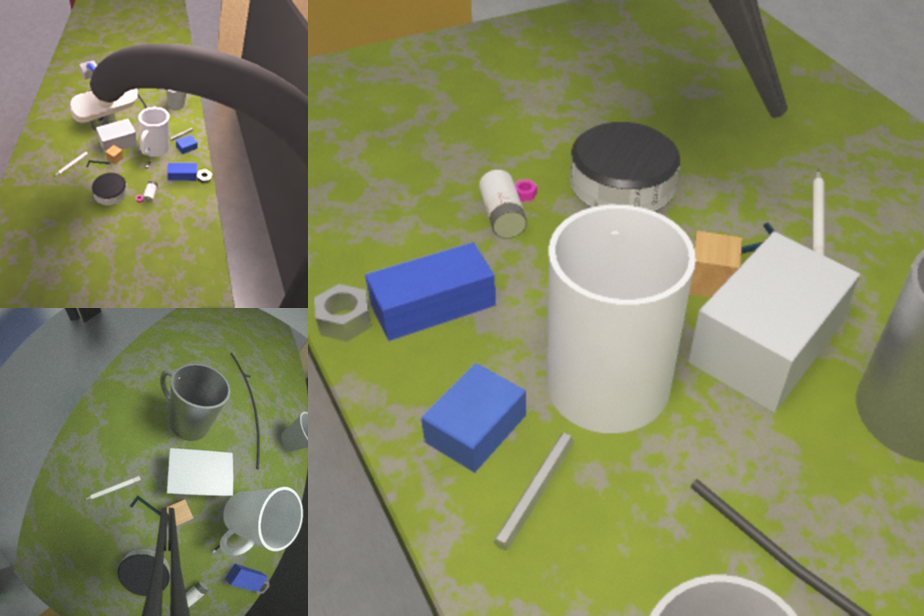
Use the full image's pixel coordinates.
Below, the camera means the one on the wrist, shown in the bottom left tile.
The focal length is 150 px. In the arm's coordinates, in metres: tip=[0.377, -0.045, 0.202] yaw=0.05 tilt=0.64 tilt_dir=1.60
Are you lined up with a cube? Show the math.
Cube: pixel (181, 511)
Where the gripper would land, going straight down: (166, 502)
Gap right in the picture ~ 0.021 m
Gap up in the picture ~ -0.012 m
Picture right, in the arm's axes = (cos(yaw), sin(yaw)) = (cos(0.05), sin(0.05)) = (0.999, 0.050)
Picture up, in the arm's axes = (-sin(yaw), cos(yaw)) = (-0.050, 0.999)
Move = gap right * picture right + gap up * picture up = 0.021 * (0.999, 0.050) + (-0.012) * (-0.050, 0.999) = (0.022, -0.011) m
Target = tip + move = (0.377, -0.045) + (0.022, -0.011) = (0.399, -0.056) m
Distance to move = sqrt(0.022**2 + (-0.011)**2) = 0.025 m
Lined up (within 0.02 m)? 0.025 >= 0.02, so no
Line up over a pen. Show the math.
Pen: pixel (113, 488)
Where the gripper would land, going straight down: (166, 502)
Gap right in the picture ~ -0.090 m
Gap up in the picture ~ 0.023 m
Picture right, in the arm's axes = (cos(yaw), sin(yaw)) = (cos(0.05), sin(0.05)) = (0.999, 0.050)
Picture up, in the arm's axes = (-sin(yaw), cos(yaw)) = (-0.050, 0.999)
Move = gap right * picture right + gap up * picture up = -0.090 * (0.999, 0.050) + 0.023 * (-0.050, 0.999) = (-0.091, 0.018) m
Target = tip + move = (0.377, -0.045) + (-0.091, 0.018) = (0.286, -0.027) m
Distance to move = sqrt((-0.091)**2 + 0.018**2) = 0.093 m
Lined up already (within 0.02 m)? 0.093 >= 0.02, so no
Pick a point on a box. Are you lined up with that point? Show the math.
Box: pixel (200, 473)
Where the gripper would land, going straight down: (166, 502)
Gap right in the picture ~ 0.047 m
Gap up in the picture ~ 0.043 m
Picture right, in the arm's axes = (cos(yaw), sin(yaw)) = (cos(0.05), sin(0.05)) = (0.999, 0.050)
Picture up, in the arm's axes = (-sin(yaw), cos(yaw)) = (-0.050, 0.999)
Move = gap right * picture right + gap up * picture up = 0.047 * (0.999, 0.050) + 0.043 * (-0.050, 0.999) = (0.045, 0.045) m
Target = tip + move = (0.377, -0.045) + (0.045, 0.045) = (0.422, 0.000) m
Distance to move = sqrt(0.045**2 + 0.045**2) = 0.064 m
Lined up (within 0.02 m)? 0.064 >= 0.02, so no
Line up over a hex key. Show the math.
Hex key: pixel (145, 504)
Where the gripper would land, going straight down: (166, 502)
Gap right in the picture ~ -0.034 m
Gap up in the picture ~ -0.002 m
Picture right, in the arm's axes = (cos(yaw), sin(yaw)) = (cos(0.05), sin(0.05)) = (0.999, 0.050)
Picture up, in the arm's axes = (-sin(yaw), cos(yaw)) = (-0.050, 0.999)
Move = gap right * picture right + gap up * picture up = -0.034 * (0.999, 0.050) + (-0.002) * (-0.050, 0.999) = (-0.034, -0.004) m
Target = tip + move = (0.377, -0.045) + (-0.034, -0.004) = (0.343, -0.049) m
Distance to move = sqrt((-0.034)**2 + (-0.004)**2) = 0.034 m
Lined up already (within 0.02 m)? 0.034 >= 0.02, so no
